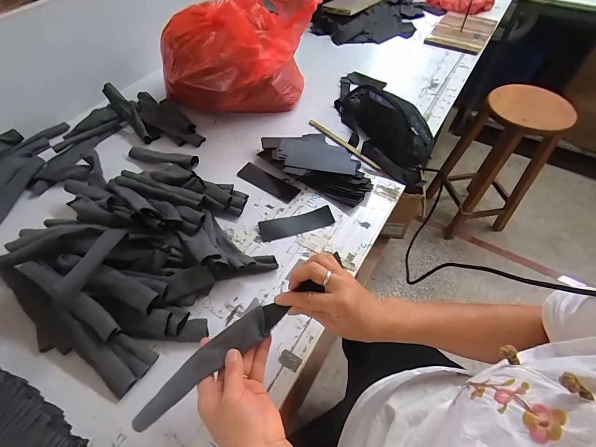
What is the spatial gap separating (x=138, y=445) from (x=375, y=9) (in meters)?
1.426

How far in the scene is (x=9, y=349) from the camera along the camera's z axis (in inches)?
19.31

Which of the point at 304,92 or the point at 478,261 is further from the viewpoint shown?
the point at 478,261

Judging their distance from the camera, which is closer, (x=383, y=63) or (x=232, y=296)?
(x=232, y=296)

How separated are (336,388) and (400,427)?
90.9cm

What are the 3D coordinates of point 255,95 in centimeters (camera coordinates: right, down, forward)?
(-10.4, -31.3, 74.8)

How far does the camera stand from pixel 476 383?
27.2 centimetres

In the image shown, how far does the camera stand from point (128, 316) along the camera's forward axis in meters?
0.478

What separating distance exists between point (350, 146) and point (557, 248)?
1418 millimetres

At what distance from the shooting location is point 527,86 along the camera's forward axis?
115.8 centimetres

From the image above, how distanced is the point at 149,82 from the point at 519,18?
181.0 centimetres

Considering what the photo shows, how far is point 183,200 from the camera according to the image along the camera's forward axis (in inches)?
22.96

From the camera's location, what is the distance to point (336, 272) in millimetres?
377

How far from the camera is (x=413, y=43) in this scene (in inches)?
43.88

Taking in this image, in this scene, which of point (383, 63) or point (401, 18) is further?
point (401, 18)

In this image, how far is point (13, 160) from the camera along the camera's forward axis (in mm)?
697

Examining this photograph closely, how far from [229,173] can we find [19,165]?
46.3 cm

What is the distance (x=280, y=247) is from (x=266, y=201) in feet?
0.388

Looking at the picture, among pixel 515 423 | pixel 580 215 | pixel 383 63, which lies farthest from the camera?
pixel 580 215

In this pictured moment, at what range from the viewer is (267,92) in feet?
2.508

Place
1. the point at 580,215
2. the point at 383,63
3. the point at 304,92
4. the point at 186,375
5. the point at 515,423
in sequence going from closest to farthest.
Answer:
the point at 515,423
the point at 186,375
the point at 304,92
the point at 383,63
the point at 580,215

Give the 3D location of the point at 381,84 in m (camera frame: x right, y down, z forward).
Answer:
(0.254, -0.424, 0.934)

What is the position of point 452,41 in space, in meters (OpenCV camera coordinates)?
(0.566, -0.665, 1.123)
